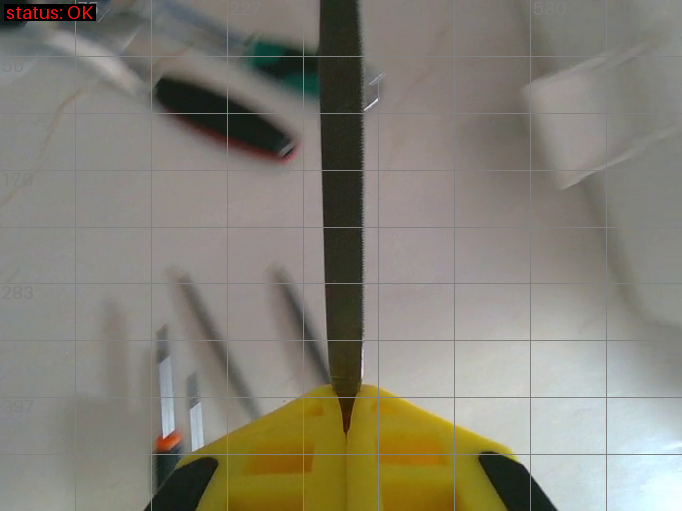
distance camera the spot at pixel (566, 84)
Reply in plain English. From the viewpoint of this photo, the spot at pixel (566, 84) is 18.5 centimetres away.
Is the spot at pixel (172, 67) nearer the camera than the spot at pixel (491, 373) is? Yes
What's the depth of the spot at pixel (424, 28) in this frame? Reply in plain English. Measured from the camera, the spot at pixel (424, 28) is 21.7 centimetres away.
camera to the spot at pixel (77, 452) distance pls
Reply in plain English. The distance from the camera to the spot at pixel (77, 452) is 19.0 centimetres.
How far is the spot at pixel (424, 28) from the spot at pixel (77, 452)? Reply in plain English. A straight line from the spot at pixel (424, 28) to the spot at pixel (77, 452) would be 26.8 centimetres long.
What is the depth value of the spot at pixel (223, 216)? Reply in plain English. The spot at pixel (223, 216) is at a depth of 20.1 centimetres.
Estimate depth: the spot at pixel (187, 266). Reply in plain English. By my estimate, the spot at pixel (187, 266) is 19.8 centimetres from the camera.
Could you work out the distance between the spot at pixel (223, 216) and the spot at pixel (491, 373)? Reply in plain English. Between the spot at pixel (223, 216) and the spot at pixel (491, 373), the distance is 16.3 centimetres.
